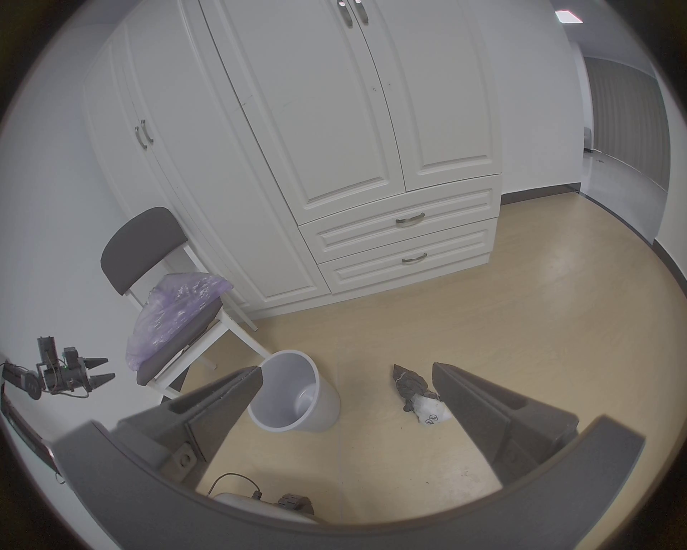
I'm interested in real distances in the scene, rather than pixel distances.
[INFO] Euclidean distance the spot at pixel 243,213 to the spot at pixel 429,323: 0.821 meters
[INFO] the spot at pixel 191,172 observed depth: 0.483 meters
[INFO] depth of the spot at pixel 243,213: 0.605 meters
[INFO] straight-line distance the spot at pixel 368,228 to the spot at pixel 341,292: 0.356 meters
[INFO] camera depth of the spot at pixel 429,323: 0.680 meters
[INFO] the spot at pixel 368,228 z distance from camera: 0.657 meters
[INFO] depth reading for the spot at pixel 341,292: 0.887 meters
